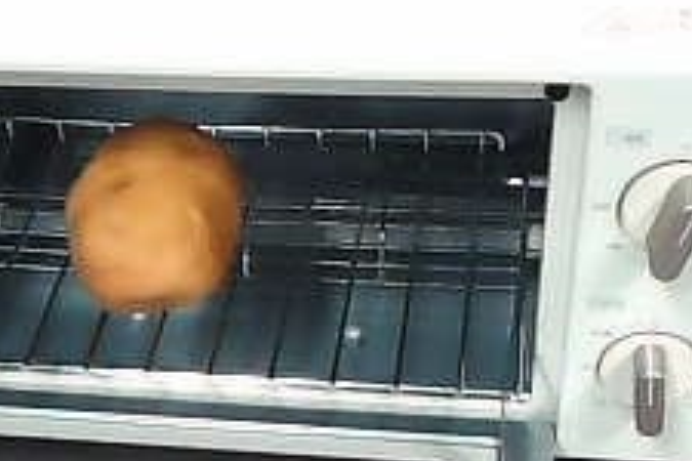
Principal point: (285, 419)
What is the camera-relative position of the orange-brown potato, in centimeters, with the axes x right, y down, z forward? [-4.6, -7.3, 49.9]
